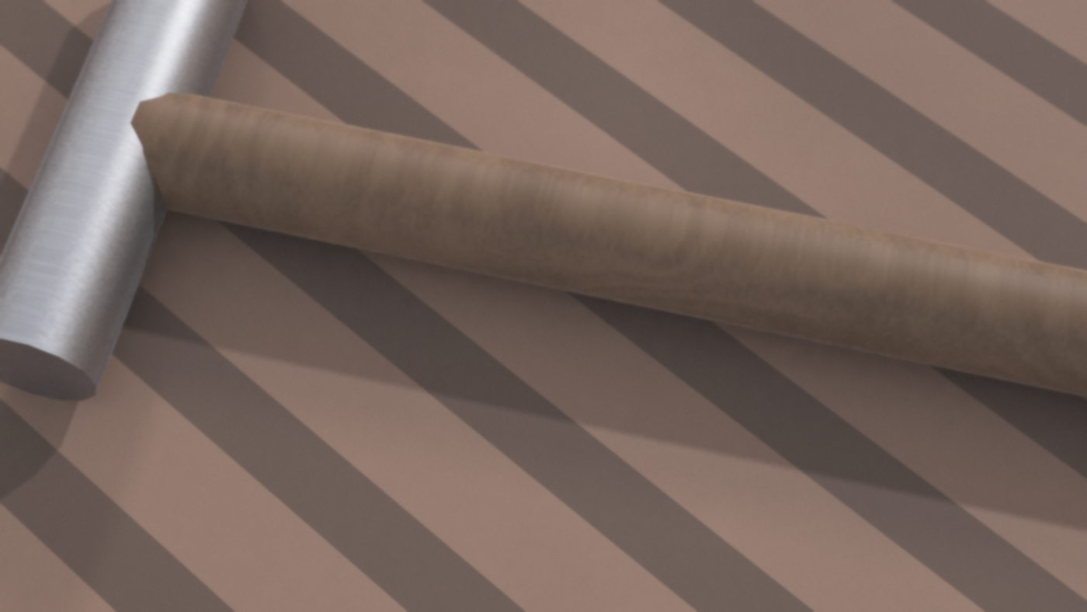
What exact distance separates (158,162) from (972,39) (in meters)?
0.187

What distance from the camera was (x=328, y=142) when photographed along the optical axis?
0.325m

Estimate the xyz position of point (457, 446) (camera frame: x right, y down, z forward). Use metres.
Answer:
(-0.017, 0.028, 0.322)

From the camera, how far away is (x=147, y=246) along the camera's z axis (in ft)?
1.071

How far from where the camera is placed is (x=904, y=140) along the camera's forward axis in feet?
1.174

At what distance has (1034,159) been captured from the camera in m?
0.356

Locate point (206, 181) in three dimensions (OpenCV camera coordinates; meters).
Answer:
(-0.069, -0.025, 0.326)

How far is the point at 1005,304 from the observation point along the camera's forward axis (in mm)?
311

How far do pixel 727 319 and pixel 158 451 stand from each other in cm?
11.8

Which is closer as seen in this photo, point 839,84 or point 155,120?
point 155,120

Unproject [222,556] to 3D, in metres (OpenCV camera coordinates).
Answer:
(-0.062, 0.049, 0.311)

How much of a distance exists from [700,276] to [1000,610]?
0.087 meters

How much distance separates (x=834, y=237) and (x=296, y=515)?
12.0 cm

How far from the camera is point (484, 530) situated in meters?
0.314

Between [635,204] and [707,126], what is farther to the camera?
[707,126]

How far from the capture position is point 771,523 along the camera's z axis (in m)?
0.316

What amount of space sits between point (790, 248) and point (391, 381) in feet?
0.280

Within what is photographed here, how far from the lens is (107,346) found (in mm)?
316

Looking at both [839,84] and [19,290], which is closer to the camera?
[19,290]

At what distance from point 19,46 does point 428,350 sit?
0.402ft

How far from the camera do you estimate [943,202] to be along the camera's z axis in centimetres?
35.1
